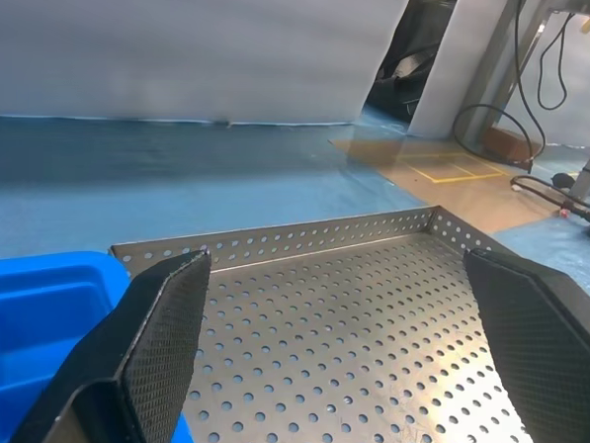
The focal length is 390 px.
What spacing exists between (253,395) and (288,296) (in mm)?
105

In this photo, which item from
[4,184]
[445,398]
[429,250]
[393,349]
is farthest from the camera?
[429,250]

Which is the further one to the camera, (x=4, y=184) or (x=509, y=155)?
(x=509, y=155)

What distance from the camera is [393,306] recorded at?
1.167ft

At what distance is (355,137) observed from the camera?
82.9 centimetres

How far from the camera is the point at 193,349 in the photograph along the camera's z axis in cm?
9.1

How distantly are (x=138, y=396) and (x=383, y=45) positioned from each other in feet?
2.927

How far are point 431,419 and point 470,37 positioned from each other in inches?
35.75

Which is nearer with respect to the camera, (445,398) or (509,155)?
(445,398)

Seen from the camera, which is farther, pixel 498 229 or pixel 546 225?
pixel 546 225

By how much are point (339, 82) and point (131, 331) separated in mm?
817

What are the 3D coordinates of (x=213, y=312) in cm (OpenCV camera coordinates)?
(-6.2, 7.0, 29.4)

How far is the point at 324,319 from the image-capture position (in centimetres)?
31.7

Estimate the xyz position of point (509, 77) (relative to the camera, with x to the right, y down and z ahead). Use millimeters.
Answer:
(549, -369, 983)

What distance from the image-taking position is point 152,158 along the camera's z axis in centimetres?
50.4

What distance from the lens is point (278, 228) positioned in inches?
14.45

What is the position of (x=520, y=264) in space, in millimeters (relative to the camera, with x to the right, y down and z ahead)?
(51, 10, 86)

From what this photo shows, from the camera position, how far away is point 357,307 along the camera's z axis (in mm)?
342

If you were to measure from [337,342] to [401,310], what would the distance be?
85 mm

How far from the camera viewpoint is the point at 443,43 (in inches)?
34.34

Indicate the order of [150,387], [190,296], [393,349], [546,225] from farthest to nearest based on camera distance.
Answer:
[546,225] → [393,349] → [190,296] → [150,387]

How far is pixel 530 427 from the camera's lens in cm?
7.6

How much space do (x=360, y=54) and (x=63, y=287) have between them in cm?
74.6
